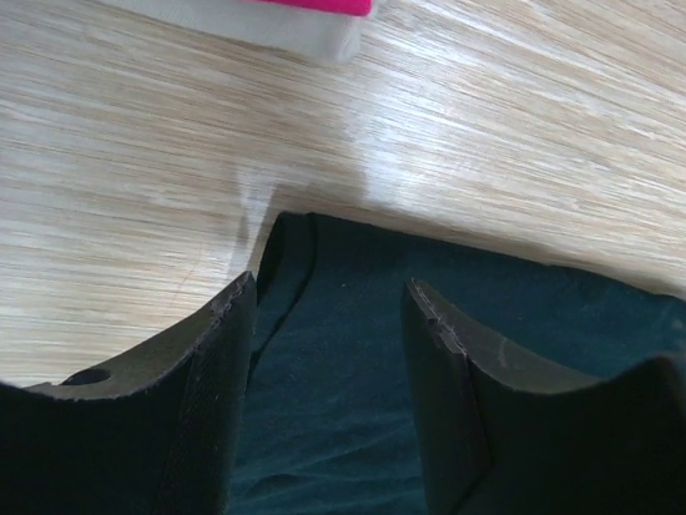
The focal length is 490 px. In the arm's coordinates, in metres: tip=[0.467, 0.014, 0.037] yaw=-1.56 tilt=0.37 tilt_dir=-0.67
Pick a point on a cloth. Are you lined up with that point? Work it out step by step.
Cloth: at (329, 442)
Spot straight below the gripper: (324, 264)
Error right in the picture ≈ 0.002 m
Error up in the picture ≈ -0.110 m
Picture right, in the arm's axes = (cos(yaw), sin(yaw)) = (cos(-1.56), sin(-1.56)) = (0.011, -1.000)
Picture up, in the arm's axes = (-sin(yaw), cos(yaw)) = (1.000, 0.011)
Move = error right · picture right + error up · picture up = 0.002 · (0.011, -1.000) + (-0.110) · (1.000, 0.011) = (-0.110, -0.003) m
New position = tip + move = (0.467, 0.014) + (-0.110, -0.003) = (0.357, 0.011) m
Length of the move = √((-0.110)² + (-0.003)²) = 0.110 m
Lined up (within 0.02 m)? 0.110 ≥ 0.02, so no
